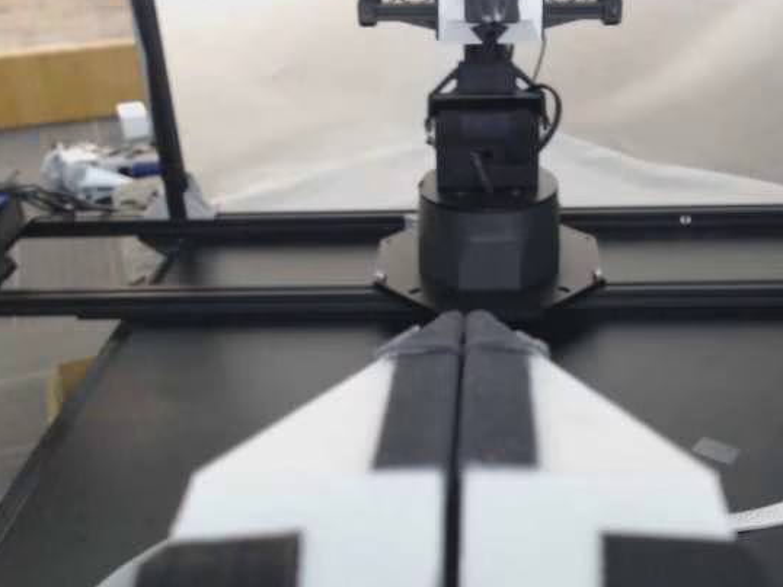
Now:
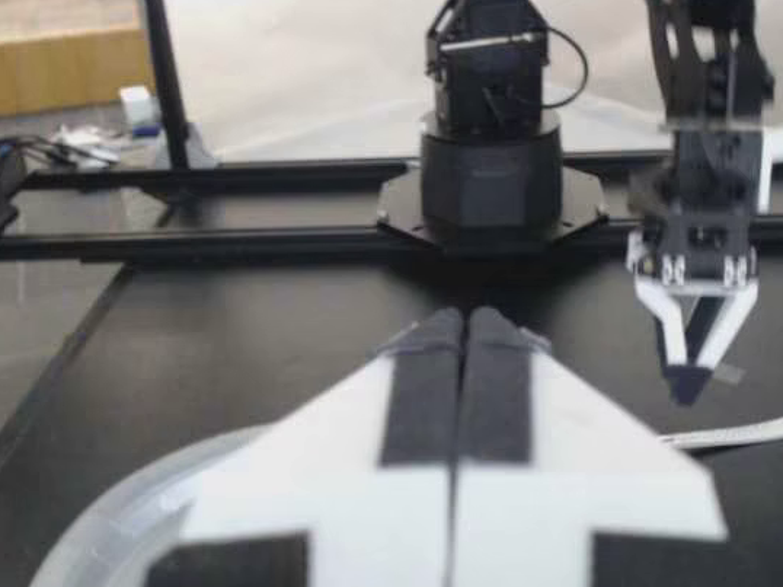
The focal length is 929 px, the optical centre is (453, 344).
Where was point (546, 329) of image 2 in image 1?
hidden
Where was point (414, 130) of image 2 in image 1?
[413, 182]
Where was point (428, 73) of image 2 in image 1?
[428, 138]
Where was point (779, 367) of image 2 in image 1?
[774, 447]
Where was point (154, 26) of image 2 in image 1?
[153, 72]
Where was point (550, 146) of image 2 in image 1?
[549, 211]
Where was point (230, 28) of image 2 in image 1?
[230, 77]
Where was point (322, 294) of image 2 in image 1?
[319, 359]
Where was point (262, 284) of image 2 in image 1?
[260, 346]
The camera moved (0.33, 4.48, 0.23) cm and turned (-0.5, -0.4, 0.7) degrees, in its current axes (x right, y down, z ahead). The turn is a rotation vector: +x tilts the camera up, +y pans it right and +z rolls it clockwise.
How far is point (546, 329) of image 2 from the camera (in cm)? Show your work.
In image 1: hidden, so can't triangulate
Depth ≈ 66.1 cm
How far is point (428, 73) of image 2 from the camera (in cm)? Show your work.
In image 1: (428, 138)
Lens distortion: small
Without the rotation = (428, 138) rotated by (0.5, 0.4, -0.7) degrees = (432, 130)
Shift in y = 130 - 73 = 57 px
Pixels from centre = 130 - 344 = -214 px
Depth = (focal length * move down - pixels from centre * move ahead) / shift = (929 * 4.48 - (-214) * 0.23) / 57 = (4161.92 - (-49.22)) / 57 = 4211.14 / 57 = 73.9 cm
